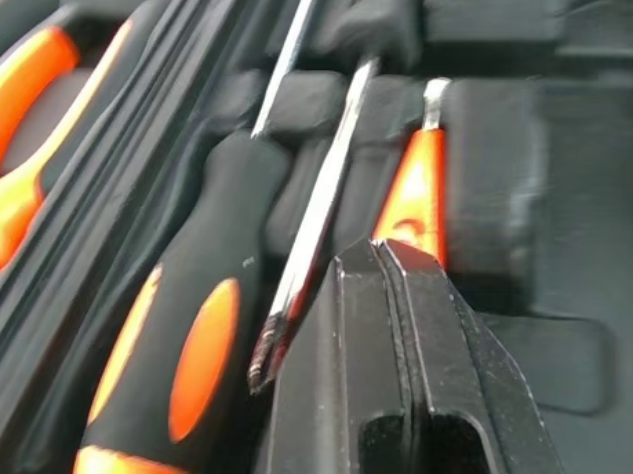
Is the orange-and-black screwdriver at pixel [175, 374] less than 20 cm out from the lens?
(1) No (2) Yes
2
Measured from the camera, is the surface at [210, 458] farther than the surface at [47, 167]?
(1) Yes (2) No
2
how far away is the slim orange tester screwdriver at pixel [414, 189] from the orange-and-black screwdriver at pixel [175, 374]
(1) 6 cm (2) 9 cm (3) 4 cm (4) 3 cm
1
